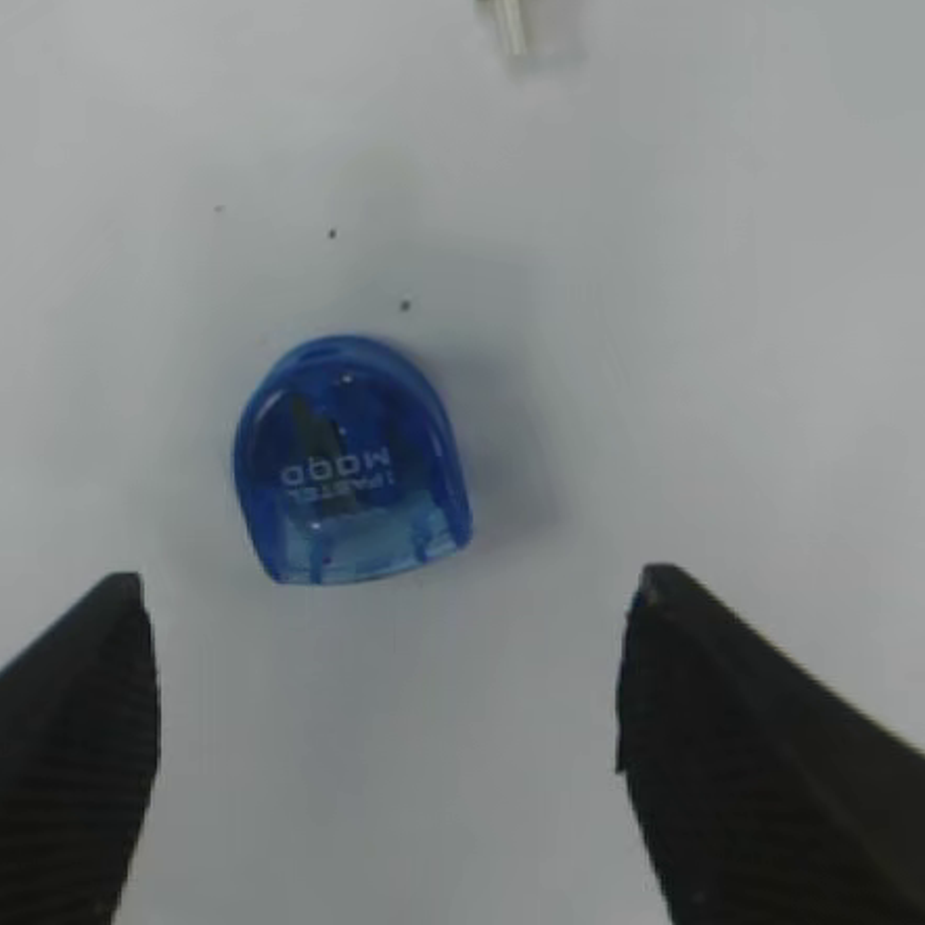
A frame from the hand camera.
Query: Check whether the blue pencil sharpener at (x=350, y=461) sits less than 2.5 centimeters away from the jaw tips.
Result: no
